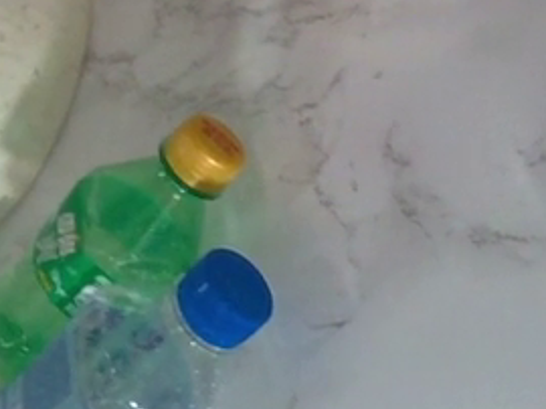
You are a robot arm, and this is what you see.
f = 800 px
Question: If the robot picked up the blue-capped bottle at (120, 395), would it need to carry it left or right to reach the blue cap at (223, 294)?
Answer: Right.

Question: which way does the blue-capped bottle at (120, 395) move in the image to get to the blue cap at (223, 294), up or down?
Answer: Up.

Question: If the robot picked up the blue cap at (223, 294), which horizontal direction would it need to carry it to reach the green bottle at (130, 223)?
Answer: Left.

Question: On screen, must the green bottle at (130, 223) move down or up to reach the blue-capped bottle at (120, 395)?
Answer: Down.

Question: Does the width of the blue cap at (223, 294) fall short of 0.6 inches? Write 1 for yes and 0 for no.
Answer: 0

